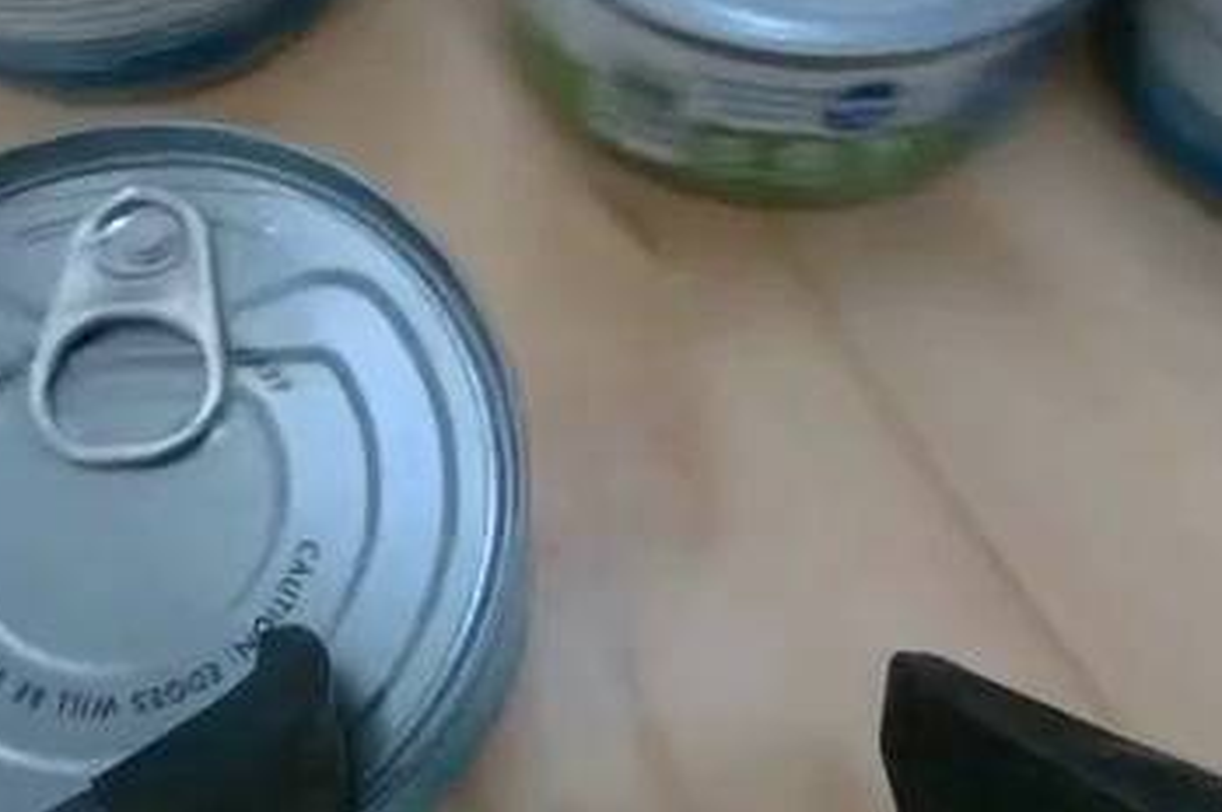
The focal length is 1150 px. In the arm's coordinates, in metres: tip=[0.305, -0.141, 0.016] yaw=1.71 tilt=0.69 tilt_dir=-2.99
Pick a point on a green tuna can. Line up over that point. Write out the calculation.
Green tuna can: at (796, 19)
Spot straight below the gripper: (619, 728)
Error right in the image ≈ 0.019 m
Error up in the image ≈ 0.071 m
Image right, in the arm's axes = (cos(yaw), sin(yaw)) = (cos(1.71), sin(1.71)) = (-0.139, 0.990)
Image up, in the arm's axes = (-sin(yaw), cos(yaw)) = (-0.990, -0.139)
Move = error right × image right + error up × image up = 0.019 × (-0.139, 0.990) + 0.071 × (-0.990, -0.139) = (-0.073, 0.009) m
Target = tip + move = (0.305, -0.141) + (-0.073, 0.009) = (0.232, -0.132) m
Length of the move = √((-0.073)² + 0.009²) = 0.074 m
Lined up already (within 0.02 m)? 0.074 ≥ 0.02, so no
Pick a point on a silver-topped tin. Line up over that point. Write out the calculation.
Silver-topped tin: at (50, 481)
Spot straight below the gripper: (619, 728)
Error right in the image ≈ -0.056 m
Error up in the image ≈ 0.020 m
Image right, in the arm's axes = (cos(yaw), sin(yaw)) = (cos(1.71), sin(1.71)) = (-0.139, 0.990)
Image up, in the arm's axes = (-sin(yaw), cos(yaw)) = (-0.990, -0.139)
Move = error right × image right + error up × image up = -0.056 × (-0.139, 0.990) + 0.020 × (-0.990, -0.139) = (-0.012, -0.058) m
Target = tip + move = (0.305, -0.141) + (-0.012, -0.058) = (0.293, -0.199) m
Length of the move = √((-0.012)² + (-0.058)²) = 0.059 m
Lined up already (within 0.02 m)? 0.059 ≥ 0.02, so no
